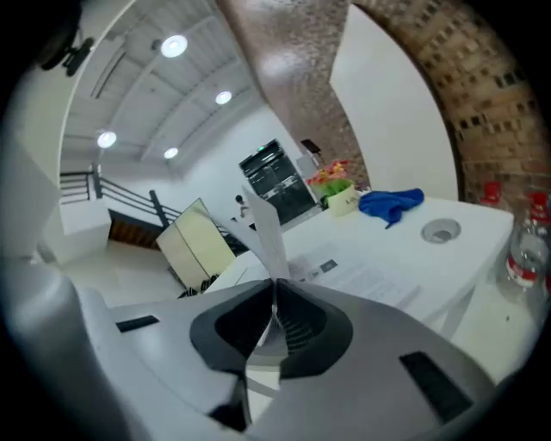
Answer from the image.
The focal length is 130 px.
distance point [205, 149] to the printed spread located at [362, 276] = 7.0 meters.
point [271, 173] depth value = 5.2 meters.
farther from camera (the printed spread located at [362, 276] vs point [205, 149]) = Point [205, 149].
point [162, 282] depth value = 2.9 meters.
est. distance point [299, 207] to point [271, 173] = 1.8 meters.
